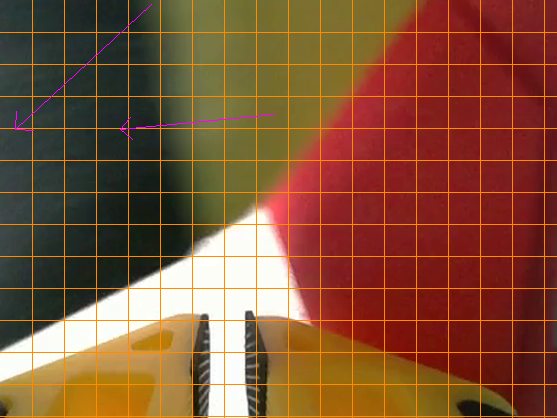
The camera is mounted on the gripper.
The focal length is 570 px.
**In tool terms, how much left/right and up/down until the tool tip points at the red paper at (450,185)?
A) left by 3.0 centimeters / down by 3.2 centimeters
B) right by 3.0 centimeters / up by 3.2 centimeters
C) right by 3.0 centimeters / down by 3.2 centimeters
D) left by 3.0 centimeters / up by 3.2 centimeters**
B)

